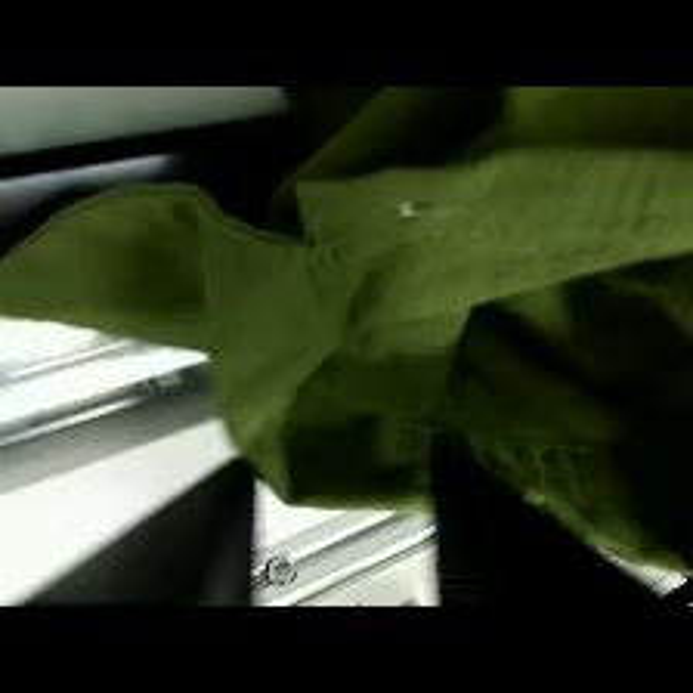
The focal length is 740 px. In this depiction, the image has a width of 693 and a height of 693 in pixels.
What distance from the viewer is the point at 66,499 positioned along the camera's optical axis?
19.5 cm

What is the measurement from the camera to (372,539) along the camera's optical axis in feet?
0.915

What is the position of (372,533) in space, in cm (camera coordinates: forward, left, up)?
(27.8, -1.8, -6.5)

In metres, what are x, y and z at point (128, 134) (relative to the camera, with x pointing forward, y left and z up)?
(0.140, 0.037, 0.042)

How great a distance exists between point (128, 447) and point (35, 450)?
0.024 meters

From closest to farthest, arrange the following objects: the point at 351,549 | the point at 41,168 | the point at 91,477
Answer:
1. the point at 41,168
2. the point at 91,477
3. the point at 351,549

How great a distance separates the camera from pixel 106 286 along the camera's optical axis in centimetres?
14.4

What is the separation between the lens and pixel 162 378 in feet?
0.602

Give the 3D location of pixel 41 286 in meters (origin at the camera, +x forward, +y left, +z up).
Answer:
(0.142, 0.054, 0.014)

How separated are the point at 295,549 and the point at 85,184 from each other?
158 mm

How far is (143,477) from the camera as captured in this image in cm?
20.4

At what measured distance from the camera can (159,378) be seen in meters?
0.183

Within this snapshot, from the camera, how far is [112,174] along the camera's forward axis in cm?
14.4

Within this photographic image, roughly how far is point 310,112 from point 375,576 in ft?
0.634

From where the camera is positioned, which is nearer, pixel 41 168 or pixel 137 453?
pixel 41 168

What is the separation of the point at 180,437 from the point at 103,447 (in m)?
0.020

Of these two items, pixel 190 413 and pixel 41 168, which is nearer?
pixel 41 168

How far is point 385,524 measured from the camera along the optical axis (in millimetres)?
279

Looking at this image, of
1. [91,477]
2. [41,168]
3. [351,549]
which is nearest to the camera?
[41,168]

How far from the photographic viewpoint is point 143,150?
14.3cm

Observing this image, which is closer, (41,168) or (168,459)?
(41,168)

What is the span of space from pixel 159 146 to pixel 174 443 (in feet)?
0.282
